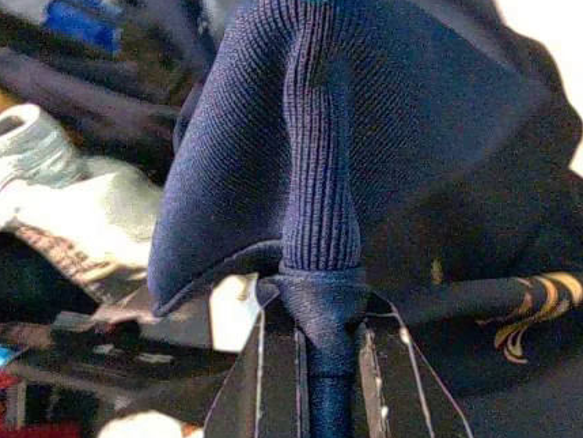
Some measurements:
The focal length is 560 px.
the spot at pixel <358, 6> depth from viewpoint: 9 cm
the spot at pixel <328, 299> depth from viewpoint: 8 cm
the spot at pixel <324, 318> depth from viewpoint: 8 cm
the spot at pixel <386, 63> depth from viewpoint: 9 cm
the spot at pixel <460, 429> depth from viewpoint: 7 cm
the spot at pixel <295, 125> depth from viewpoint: 9 cm
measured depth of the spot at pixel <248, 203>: 11 cm
